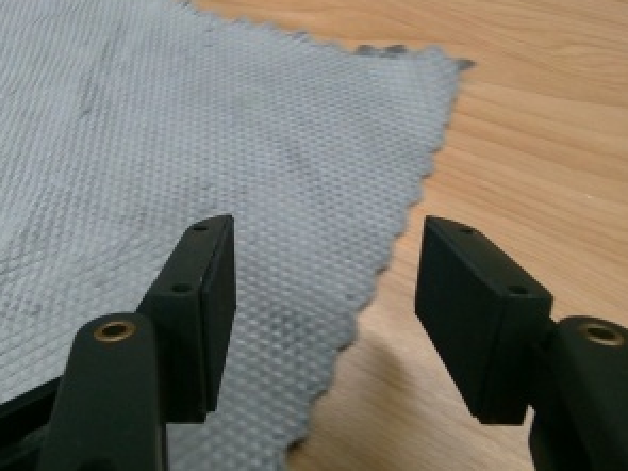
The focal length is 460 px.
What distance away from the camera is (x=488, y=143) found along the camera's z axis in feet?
0.569

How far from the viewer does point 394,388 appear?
128mm

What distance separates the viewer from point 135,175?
0.529 feet

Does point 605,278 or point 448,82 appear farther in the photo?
point 448,82

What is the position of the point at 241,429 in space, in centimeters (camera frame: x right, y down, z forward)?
(-1.9, 5.0, 11.9)

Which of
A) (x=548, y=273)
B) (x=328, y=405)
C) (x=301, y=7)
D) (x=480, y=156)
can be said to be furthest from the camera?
(x=301, y=7)

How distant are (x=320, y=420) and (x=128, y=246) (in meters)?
0.080

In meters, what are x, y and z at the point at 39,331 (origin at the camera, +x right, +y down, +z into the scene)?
(-0.080, 0.028, 0.130)

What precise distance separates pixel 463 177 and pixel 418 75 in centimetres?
5.3

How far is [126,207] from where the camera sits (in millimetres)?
154

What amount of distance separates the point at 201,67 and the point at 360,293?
11.9 cm

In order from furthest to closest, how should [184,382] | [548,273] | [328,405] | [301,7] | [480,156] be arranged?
[301,7] → [480,156] → [548,273] → [328,405] → [184,382]

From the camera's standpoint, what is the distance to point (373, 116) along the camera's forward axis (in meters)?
0.180

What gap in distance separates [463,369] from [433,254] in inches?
0.91

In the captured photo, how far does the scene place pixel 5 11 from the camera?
0.209 meters

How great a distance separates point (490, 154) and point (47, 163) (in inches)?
6.31

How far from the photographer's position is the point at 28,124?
17.3 centimetres

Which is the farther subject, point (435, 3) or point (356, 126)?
point (435, 3)

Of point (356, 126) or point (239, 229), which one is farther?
point (356, 126)

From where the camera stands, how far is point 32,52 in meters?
0.196

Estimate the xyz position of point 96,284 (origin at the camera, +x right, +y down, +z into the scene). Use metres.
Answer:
(-0.067, 0.015, 0.140)

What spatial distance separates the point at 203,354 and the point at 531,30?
0.683 feet

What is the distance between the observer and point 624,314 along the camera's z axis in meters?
0.139
